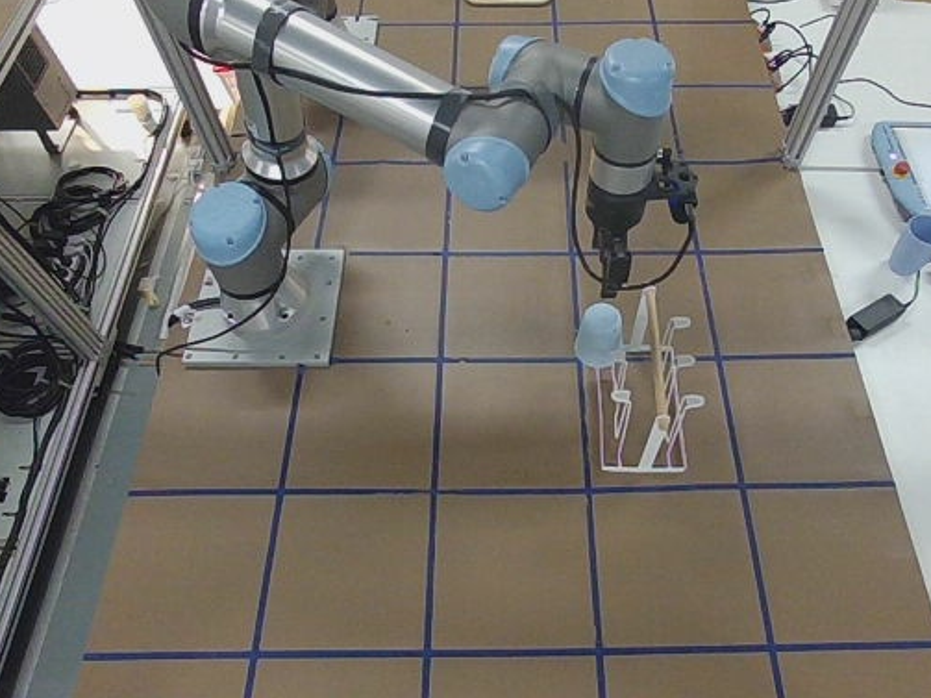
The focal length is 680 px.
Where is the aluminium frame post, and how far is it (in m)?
(863, 0), 1.101 m
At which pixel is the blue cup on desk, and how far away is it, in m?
(922, 236), 1.310 m
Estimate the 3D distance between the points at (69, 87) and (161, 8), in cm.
213.4
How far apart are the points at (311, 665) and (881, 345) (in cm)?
113.6
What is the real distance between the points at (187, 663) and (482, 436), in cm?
53.0
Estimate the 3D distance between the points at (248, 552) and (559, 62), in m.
0.79
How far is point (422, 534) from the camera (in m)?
1.03
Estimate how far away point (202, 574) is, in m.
1.00
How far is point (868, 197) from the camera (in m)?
1.48
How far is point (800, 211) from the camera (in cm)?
135.5
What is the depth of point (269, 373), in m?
1.17
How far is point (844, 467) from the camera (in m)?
1.08
